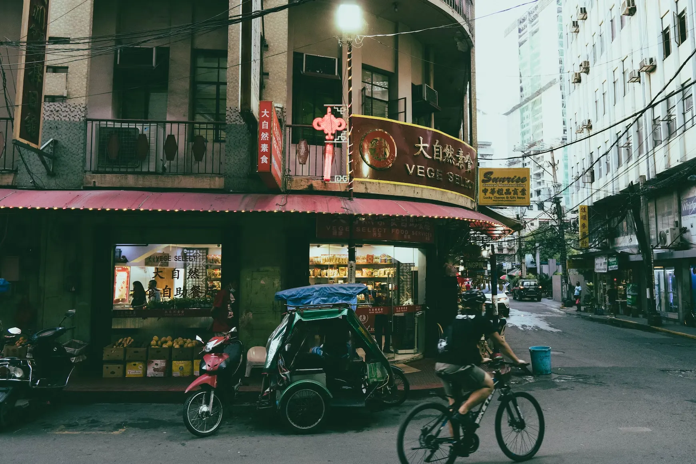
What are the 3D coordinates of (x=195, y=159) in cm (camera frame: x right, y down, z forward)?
(-332, -159, 1055)

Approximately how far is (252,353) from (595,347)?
1126cm

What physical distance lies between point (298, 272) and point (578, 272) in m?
31.8

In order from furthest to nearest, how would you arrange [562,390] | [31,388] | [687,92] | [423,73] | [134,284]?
[687,92] > [423,73] > [134,284] > [562,390] > [31,388]

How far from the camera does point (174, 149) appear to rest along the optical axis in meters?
10.5

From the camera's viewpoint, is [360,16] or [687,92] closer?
[360,16]

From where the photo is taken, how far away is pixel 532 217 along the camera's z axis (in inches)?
3004

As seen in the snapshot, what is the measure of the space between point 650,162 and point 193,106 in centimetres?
2315

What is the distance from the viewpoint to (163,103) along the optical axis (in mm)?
11414

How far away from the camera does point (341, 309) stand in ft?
23.6

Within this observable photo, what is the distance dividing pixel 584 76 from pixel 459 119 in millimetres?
20462

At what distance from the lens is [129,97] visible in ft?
37.4

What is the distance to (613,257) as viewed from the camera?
27000mm

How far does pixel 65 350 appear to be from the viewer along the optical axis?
7570 mm

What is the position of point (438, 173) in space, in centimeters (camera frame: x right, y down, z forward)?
(229, -148, 1227)

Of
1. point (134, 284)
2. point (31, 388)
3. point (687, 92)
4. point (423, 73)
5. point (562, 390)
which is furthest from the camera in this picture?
point (687, 92)

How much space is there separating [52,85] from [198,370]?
682 cm

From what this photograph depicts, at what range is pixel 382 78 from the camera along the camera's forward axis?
12984 millimetres

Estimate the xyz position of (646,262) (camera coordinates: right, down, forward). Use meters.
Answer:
(13.91, 1.41, 22.55)

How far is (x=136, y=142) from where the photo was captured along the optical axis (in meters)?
10.8

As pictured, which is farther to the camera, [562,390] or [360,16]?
[360,16]

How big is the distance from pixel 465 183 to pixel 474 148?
2.09 meters

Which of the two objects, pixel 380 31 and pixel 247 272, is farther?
pixel 380 31
